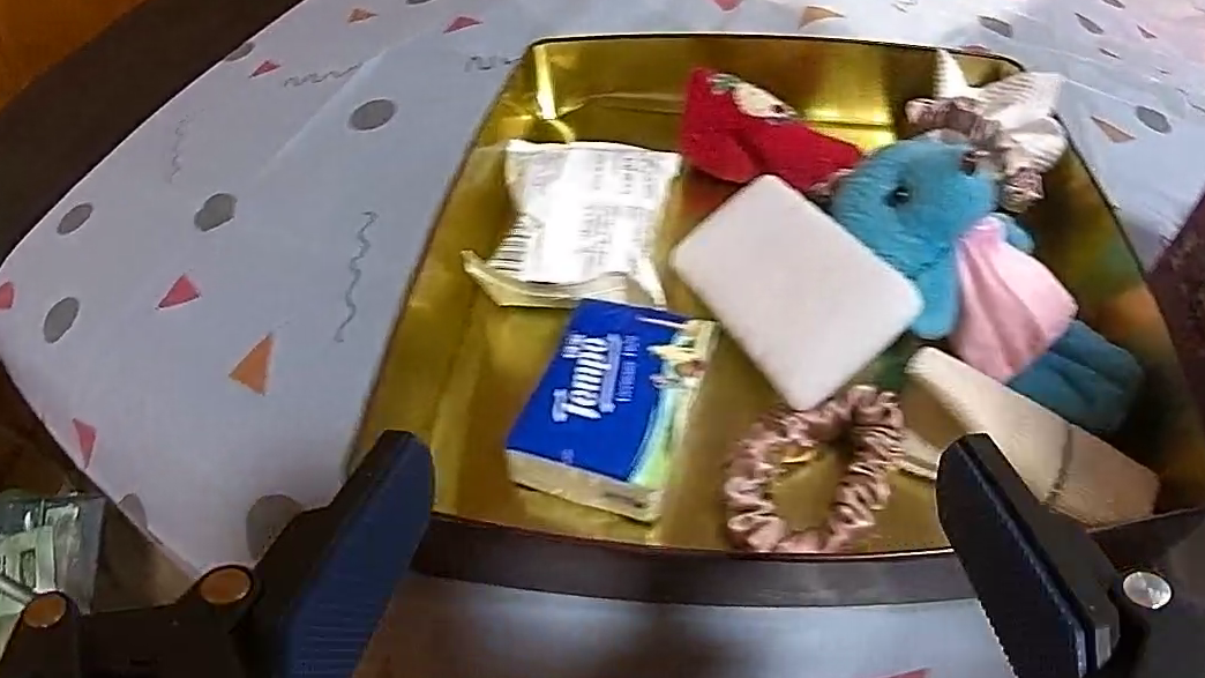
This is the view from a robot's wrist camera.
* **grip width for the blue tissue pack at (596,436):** 5.2 centimetres.
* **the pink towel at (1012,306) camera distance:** 24.2 centimetres.
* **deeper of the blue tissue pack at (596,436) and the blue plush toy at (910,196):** The blue plush toy.
